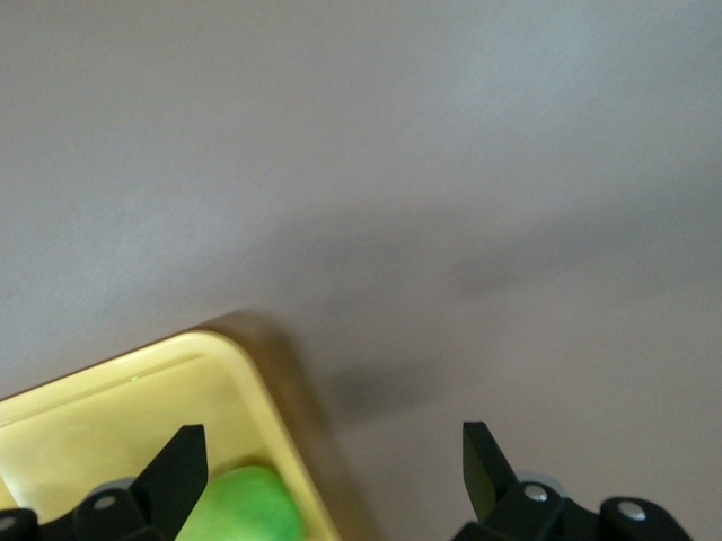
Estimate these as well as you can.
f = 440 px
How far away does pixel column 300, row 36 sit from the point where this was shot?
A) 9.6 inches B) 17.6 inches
A) 9.6 inches
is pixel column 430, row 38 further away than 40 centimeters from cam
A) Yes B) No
B) No
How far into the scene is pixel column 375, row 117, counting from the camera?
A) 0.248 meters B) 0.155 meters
A) 0.248 meters
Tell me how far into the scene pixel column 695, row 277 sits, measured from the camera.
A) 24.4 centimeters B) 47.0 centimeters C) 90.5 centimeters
A) 24.4 centimeters
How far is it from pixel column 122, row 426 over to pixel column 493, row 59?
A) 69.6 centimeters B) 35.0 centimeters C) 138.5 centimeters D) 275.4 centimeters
B) 35.0 centimeters
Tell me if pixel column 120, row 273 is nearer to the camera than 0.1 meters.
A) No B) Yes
A) No
